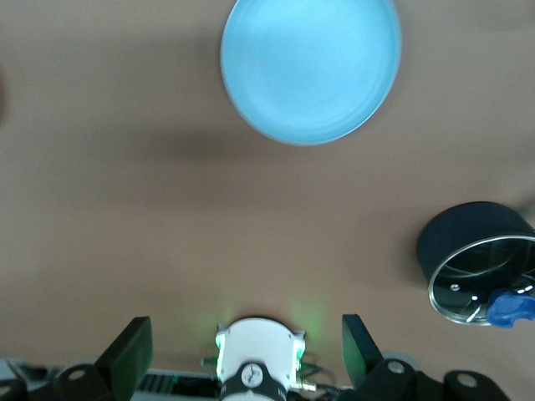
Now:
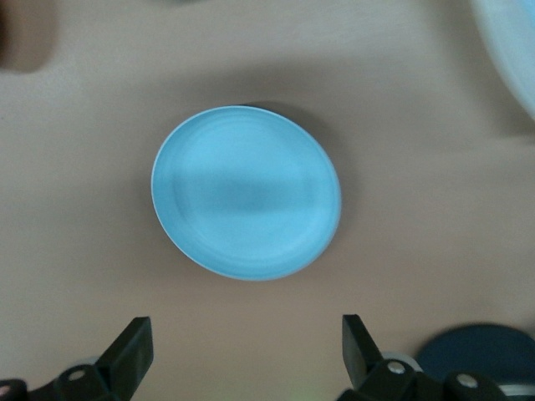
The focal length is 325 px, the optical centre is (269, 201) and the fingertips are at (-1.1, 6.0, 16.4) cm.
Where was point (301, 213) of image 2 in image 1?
[355, 82]
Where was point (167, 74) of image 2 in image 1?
out of view
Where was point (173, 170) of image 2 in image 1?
[244, 24]
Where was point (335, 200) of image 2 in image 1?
[392, 69]
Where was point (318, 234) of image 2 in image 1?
[366, 103]
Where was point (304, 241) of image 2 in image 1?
[353, 110]
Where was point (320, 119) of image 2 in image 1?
out of view
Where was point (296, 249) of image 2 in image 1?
[343, 118]
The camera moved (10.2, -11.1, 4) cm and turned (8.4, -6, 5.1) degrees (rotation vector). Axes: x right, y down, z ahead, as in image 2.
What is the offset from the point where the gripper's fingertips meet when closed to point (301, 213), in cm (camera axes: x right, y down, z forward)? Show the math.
In image 1: (355, 82)
Lens distortion: small
With the camera's turn undone = (355, 82) rotated by (-8.4, 6, -5.1) degrees = (379, 122)
Shift in y = 122 - 213 = -91 px
Pixels from centre = 122 - 201 = -79 px
Depth = (focal length · move down - pixels from centre · move ahead) / shift = (325 · (-11.1) - (-79) · 4) / (-91) = (-3607.5 - (-316)) / (-91) = -3291.5 / (-91) = 36.2 cm
Right of the camera = (x - centre x) · depth / focal length = (301 - 269) · 36.2 / 325 = 3.6 cm
Down from the camera = (y - centre y) · depth / focal length = (213 - 201) · 36.2 / 325 = 1.3 cm
Offset = (right, down, depth) - fingertips = (3.6, 1.3, 36.2) - (-1.1, 6.0, 16.4) = (4.7, -4.7, 19.8) cm
Between the fingers? no
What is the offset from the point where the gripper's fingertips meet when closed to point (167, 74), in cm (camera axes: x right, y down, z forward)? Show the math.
In image 1: out of view, so can't triangulate
Estimated depth ≈ 32.2 cm
Right of the camera ≈ -10.2 cm
Down from the camera ≈ -12.7 cm
Offset = (right, down, depth) - fingertips = (-10.2, -12.7, 32.2) - (-1.1, 6.0, 16.4) = (-9.1, -18.7, 15.8) cm
Between the fingers? no
